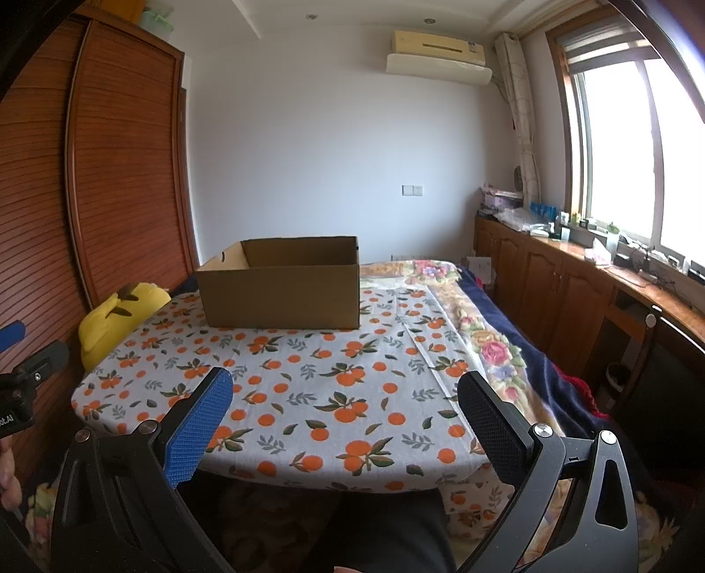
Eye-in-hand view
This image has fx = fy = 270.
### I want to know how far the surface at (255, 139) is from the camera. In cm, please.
Approximately 194 cm

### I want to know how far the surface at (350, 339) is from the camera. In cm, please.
Approximately 46 cm

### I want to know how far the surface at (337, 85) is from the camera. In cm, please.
Approximately 176 cm

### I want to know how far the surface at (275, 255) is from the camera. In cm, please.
Approximately 68 cm

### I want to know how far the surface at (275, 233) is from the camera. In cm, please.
Approximately 227 cm

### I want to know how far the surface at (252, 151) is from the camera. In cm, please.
Approximately 198 cm

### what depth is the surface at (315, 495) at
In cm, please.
Approximately 42 cm

